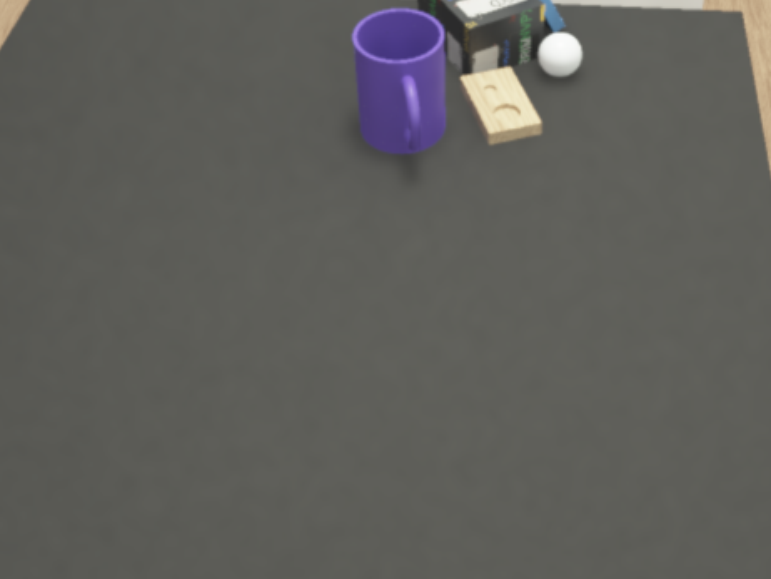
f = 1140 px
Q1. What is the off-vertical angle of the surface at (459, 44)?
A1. 0 degrees.

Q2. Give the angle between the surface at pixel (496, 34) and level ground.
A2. 90 degrees.

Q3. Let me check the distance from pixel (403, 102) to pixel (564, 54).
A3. 175 mm.

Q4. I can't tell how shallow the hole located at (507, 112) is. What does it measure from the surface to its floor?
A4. 6 mm.

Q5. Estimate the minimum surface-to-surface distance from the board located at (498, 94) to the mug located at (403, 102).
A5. 27 mm.

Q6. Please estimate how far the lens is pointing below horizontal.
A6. 48 degrees.

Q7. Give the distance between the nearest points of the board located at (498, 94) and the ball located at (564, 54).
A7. 27 mm.

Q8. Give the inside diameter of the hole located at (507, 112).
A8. 24 mm.

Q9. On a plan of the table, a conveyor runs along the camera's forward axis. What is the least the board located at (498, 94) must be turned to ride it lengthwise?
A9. 12 degrees.

